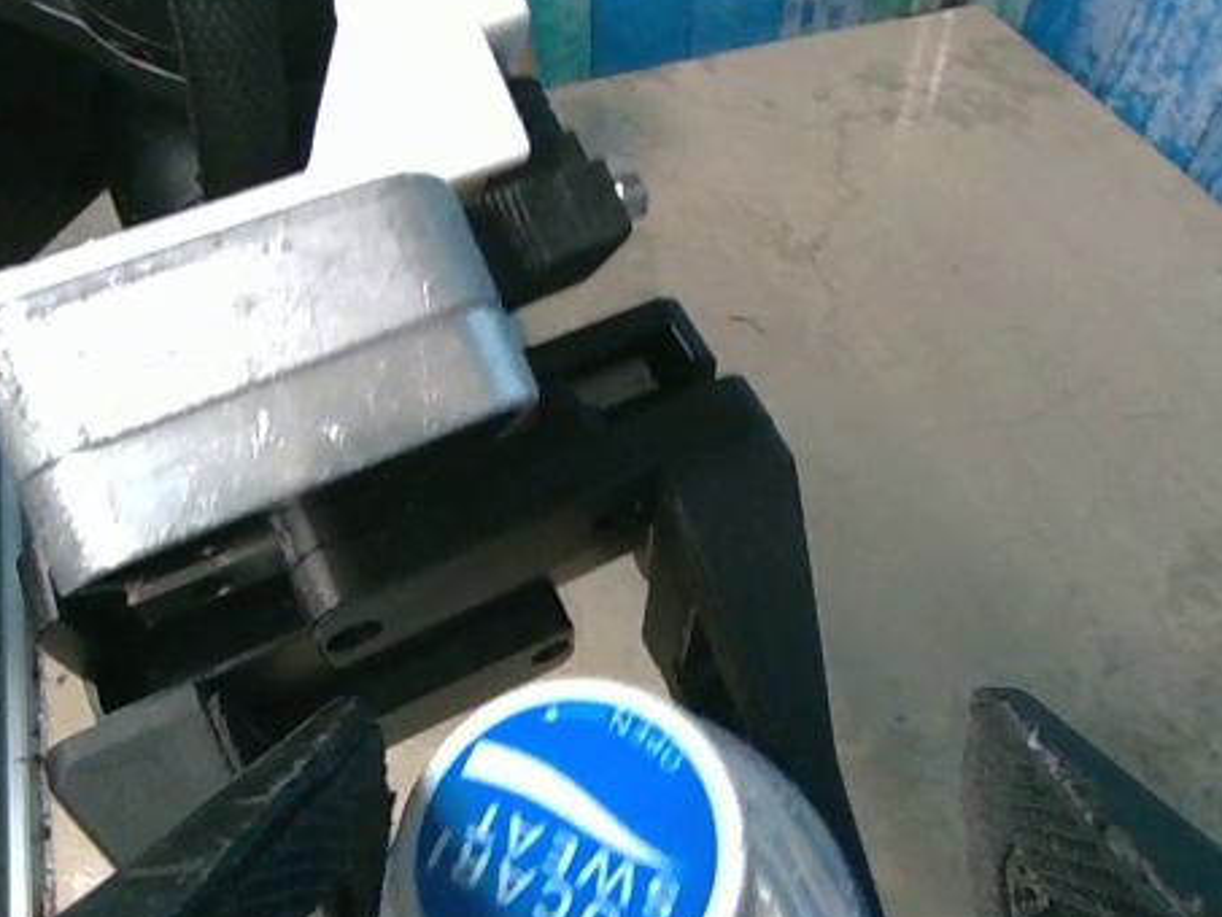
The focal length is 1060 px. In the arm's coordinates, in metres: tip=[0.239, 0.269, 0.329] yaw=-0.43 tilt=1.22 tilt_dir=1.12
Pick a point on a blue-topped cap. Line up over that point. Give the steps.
Blue-topped cap: pixel (575, 894)
Where the gripper would land: (677, 747)
Gap right in the picture ≈ -0.009 m
Gap up in the picture ≈ -0.014 m
Picture right, in the arm's axes = (cos(yaw), sin(yaw)) = (cos(-0.43), sin(-0.43)) = (0.909, -0.417)
Picture up, in the arm's axes = (-sin(yaw), cos(yaw)) = (0.417, 0.909)
Move = gap right · picture right + gap up · picture up = -0.009 · (0.909, -0.417) + (-0.014) · (0.417, 0.909) = (-0.014, -0.009) m
Goal = tip + move = (0.239, 0.269) + (-0.014, -0.009) = (0.225, 0.260) m
Length of the move = √((-0.014)² + (-0.009)²) = 0.017 m
Lined up before moving (within 0.02 m)? 0.017 < 0.02, so yes
